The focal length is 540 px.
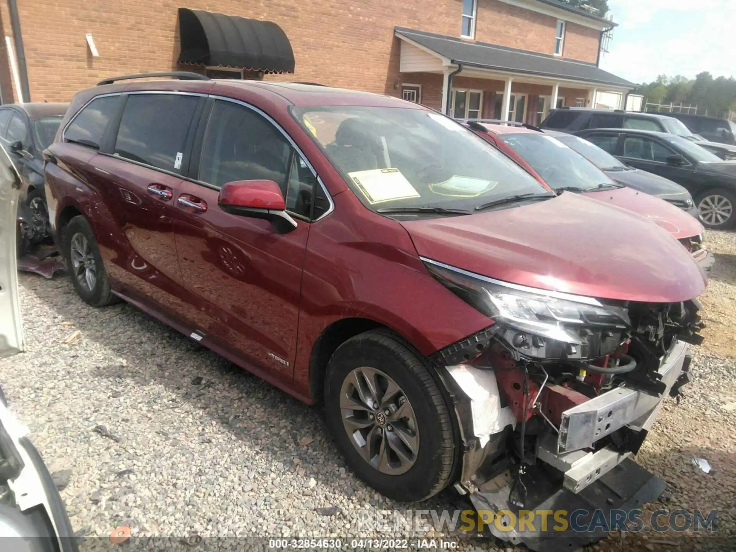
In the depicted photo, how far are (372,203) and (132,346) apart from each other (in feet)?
8.44

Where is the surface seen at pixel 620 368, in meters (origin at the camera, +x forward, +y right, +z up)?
(2.40, 1.13, -0.41)

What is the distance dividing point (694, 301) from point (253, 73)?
1396cm

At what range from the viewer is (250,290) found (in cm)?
308

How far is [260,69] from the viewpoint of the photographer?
13266 mm

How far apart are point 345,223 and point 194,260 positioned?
129 centimetres

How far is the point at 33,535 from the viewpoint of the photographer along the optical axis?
1505 mm

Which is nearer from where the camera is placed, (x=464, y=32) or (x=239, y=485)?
(x=239, y=485)

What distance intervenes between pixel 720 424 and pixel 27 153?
7.51 meters

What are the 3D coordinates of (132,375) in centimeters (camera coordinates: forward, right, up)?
(379, -165, -70)

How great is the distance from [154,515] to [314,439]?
932mm

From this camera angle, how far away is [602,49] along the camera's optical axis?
29734 millimetres

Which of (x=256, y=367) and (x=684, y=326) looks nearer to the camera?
(x=684, y=326)

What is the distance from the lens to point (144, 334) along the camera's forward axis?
14.5ft

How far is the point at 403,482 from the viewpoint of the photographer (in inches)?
99.4

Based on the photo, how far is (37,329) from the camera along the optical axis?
449cm

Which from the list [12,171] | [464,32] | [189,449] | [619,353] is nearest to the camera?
[12,171]

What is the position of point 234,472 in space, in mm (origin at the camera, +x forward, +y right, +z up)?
(2848, -709, -1040)

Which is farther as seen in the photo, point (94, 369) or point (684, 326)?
point (94, 369)

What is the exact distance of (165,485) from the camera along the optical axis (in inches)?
108

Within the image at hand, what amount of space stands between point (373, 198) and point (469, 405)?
112cm

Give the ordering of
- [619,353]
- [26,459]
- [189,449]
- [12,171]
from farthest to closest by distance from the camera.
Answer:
1. [189,449]
2. [619,353]
3. [12,171]
4. [26,459]

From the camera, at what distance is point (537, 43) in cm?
2434
